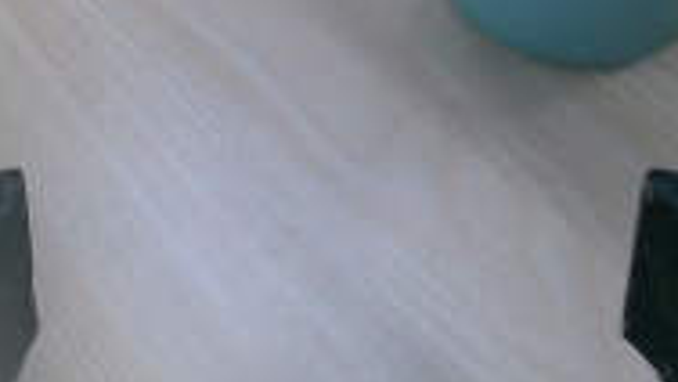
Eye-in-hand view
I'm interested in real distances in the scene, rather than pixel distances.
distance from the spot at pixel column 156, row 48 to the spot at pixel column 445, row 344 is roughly 10.6 cm
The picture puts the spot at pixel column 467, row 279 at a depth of 16.8 cm.
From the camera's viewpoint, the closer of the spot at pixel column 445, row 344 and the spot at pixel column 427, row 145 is the spot at pixel column 445, row 344.
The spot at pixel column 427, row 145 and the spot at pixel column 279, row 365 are 6.2 cm apart.
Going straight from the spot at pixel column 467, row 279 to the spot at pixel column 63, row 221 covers 9.1 cm.
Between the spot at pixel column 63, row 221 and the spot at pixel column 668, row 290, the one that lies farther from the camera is the spot at pixel column 63, row 221.
